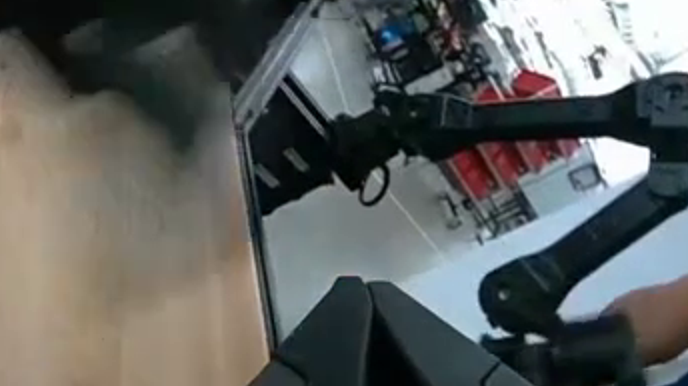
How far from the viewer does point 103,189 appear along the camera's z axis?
337mm

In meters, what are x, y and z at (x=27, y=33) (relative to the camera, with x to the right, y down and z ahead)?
(-0.075, -0.038, 0.148)

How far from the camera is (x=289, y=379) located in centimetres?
7.0

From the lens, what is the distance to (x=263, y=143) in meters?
0.684

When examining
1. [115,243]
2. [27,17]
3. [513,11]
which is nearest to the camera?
[27,17]

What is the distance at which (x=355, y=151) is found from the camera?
0.762 m

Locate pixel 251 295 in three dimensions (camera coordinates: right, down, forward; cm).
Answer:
(-6.4, 7.0, 44.0)

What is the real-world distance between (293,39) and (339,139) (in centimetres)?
18.9

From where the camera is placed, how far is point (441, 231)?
412.9cm

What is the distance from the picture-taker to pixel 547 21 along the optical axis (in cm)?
423.1

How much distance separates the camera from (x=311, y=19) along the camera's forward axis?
598mm

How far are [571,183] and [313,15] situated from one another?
384.7 cm

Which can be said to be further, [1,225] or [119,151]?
[119,151]

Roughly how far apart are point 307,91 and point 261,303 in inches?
12.65

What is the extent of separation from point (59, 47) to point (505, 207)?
423.0 centimetres

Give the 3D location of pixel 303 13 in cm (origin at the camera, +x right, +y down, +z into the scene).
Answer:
(-3.9, -16.5, 59.4)

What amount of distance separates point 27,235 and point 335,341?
0.764ft

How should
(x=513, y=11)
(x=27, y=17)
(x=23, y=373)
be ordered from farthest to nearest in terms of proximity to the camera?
1. (x=513, y=11)
2. (x=23, y=373)
3. (x=27, y=17)

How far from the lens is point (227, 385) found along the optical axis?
35.9 centimetres

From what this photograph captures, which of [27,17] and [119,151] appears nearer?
[27,17]

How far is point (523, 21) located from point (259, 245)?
4138 mm

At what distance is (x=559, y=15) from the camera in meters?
4.202
